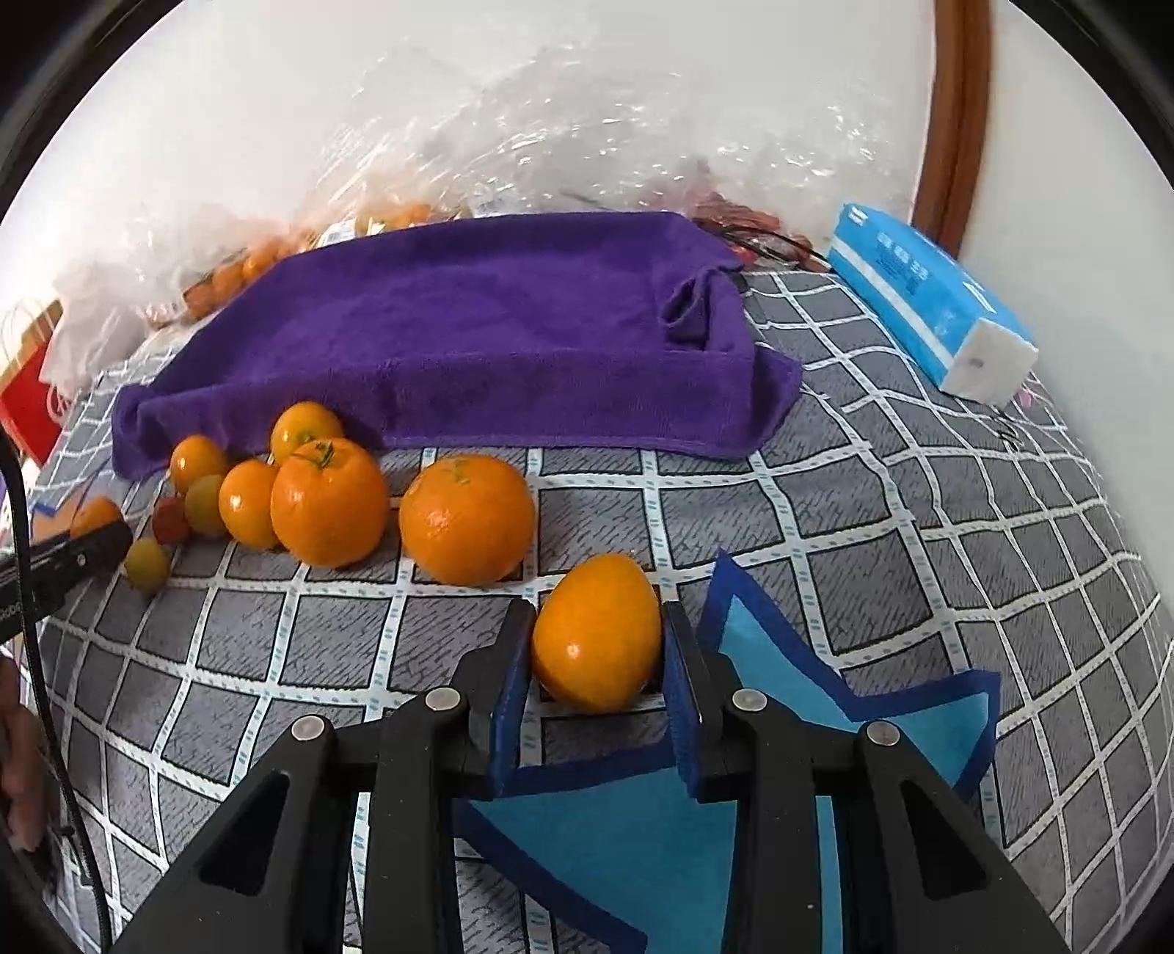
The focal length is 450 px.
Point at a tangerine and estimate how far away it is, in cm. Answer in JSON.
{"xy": [467, 511], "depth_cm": 11.8}
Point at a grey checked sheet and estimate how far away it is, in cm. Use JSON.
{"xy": [862, 511], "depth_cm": 13.6}
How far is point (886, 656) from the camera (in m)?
0.109
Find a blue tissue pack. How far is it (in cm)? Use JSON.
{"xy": [968, 343], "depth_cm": 16.6}
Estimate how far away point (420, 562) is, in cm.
12.3
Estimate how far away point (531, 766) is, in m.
0.096
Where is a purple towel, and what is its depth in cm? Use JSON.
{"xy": [588, 329], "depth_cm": 22.1}
